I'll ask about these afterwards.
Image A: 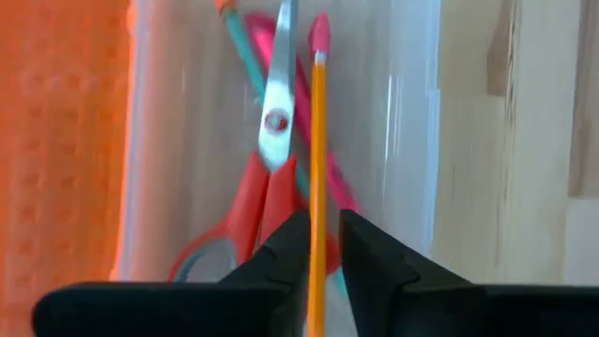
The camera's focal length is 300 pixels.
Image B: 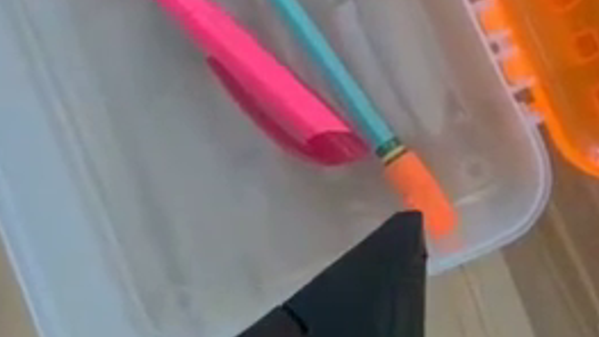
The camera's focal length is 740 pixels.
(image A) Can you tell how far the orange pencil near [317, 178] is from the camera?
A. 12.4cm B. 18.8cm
A

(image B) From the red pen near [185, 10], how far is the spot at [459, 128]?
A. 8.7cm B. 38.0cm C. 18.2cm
A

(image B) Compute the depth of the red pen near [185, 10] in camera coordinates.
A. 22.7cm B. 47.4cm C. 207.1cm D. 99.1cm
A

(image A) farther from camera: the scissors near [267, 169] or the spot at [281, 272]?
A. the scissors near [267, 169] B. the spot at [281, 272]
A

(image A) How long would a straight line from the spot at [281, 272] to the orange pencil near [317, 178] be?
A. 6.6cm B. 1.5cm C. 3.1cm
A

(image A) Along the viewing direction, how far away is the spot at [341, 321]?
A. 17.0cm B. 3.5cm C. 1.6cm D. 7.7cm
A

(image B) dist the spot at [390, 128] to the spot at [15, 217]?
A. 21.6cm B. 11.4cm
B

